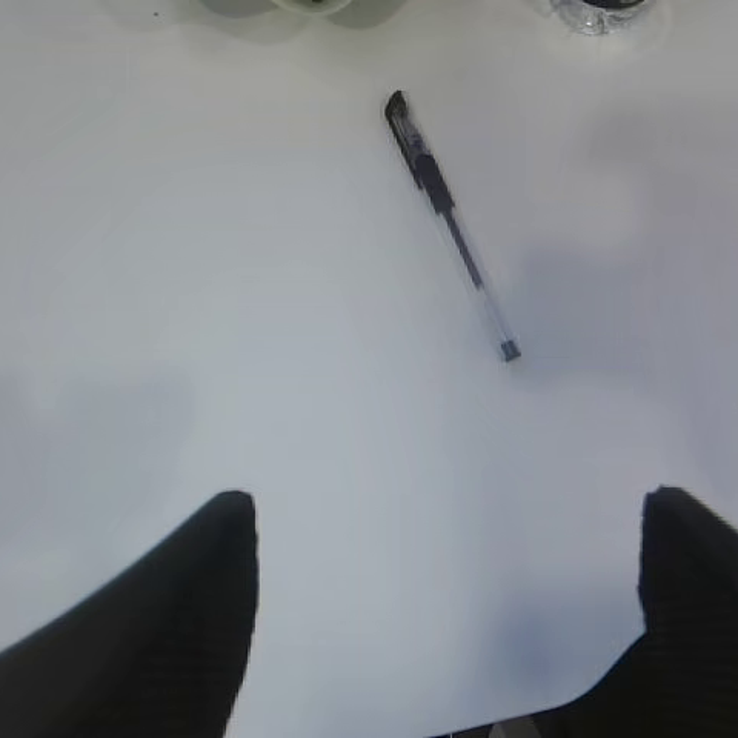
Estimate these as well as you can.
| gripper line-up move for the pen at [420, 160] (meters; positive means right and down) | (-0.012, -0.022) |
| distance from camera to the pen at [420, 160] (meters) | 0.383 |
